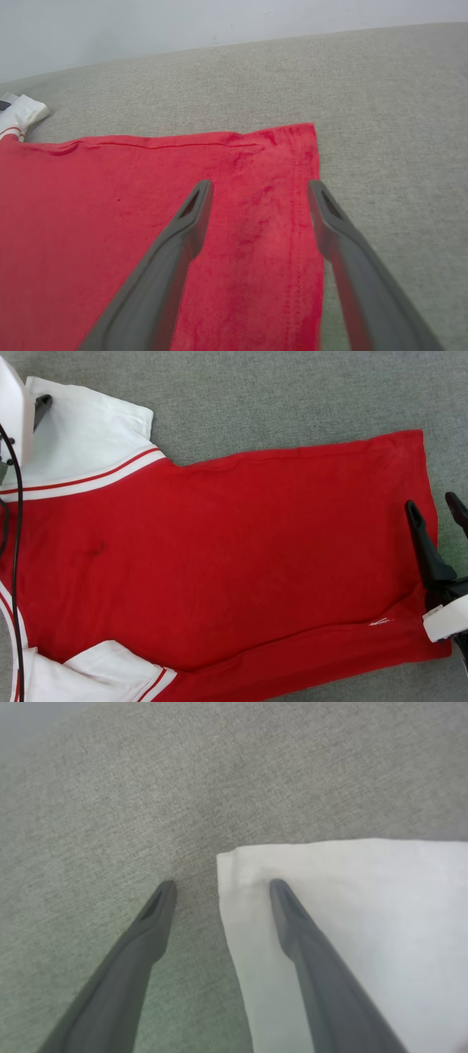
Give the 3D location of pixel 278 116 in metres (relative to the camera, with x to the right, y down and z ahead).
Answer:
(0.037, -0.050, 0.198)

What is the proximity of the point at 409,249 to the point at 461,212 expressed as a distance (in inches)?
1.62

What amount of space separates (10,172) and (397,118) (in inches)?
13.07

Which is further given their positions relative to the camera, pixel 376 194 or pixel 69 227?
pixel 69 227

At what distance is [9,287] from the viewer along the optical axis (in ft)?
0.52

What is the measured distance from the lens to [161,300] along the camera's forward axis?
0.06 metres

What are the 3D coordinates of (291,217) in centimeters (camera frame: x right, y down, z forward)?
(3.5, 2.5, 14.2)

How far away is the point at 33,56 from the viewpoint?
0.57 meters

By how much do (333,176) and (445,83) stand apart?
14.6 cm

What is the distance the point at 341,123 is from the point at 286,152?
0.05 m

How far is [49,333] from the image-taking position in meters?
0.14

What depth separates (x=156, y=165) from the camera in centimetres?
18.9

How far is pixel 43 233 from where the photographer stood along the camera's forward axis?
0.576 feet

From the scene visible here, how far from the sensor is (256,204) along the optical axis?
0.15m

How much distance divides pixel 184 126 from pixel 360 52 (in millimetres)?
200

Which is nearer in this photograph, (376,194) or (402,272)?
(402,272)

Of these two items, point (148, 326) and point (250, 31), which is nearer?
point (148, 326)

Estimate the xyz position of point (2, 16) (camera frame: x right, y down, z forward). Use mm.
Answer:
(-477, -329, 500)

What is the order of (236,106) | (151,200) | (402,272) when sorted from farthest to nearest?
(236,106) > (151,200) > (402,272)

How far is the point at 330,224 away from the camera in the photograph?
0.08m

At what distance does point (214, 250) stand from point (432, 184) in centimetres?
14.0

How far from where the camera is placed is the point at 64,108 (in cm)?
28.8

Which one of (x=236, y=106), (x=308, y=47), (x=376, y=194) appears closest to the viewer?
(x=376, y=194)
